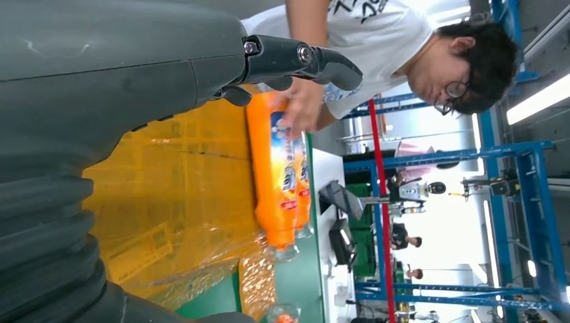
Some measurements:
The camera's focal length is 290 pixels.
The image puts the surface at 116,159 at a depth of 282 mm.
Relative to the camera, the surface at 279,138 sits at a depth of 519 mm.
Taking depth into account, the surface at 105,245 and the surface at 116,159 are 81 mm apart.
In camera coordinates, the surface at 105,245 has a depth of 264 mm.
